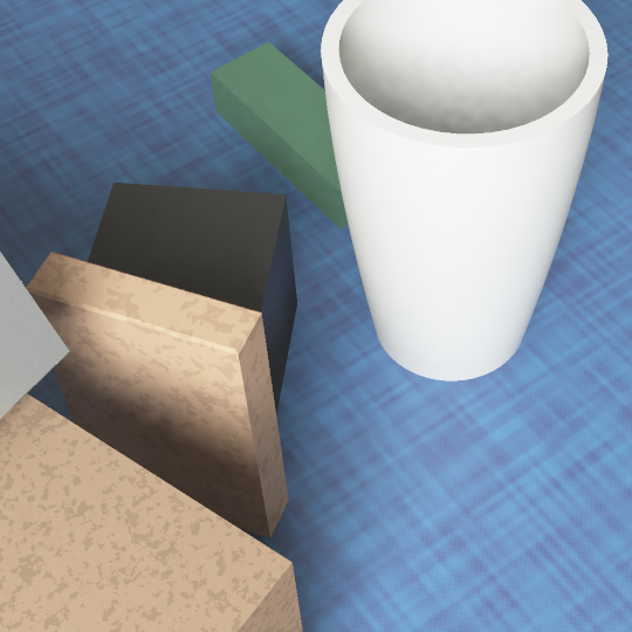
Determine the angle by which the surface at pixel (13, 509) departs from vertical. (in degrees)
90
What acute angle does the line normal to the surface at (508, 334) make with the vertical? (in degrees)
82
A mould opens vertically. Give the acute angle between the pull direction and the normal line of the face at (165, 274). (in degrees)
0
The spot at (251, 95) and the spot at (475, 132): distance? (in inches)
4.1
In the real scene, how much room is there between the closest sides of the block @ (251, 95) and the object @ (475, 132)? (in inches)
1.0
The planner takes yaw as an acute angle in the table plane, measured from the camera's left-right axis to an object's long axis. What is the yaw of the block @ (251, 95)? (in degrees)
53
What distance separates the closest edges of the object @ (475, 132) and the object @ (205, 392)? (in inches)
1.9
